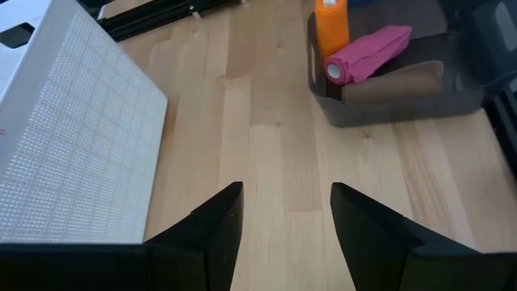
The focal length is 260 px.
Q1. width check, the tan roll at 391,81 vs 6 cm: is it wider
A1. no

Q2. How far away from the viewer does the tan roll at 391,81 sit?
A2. approx. 30.5 cm

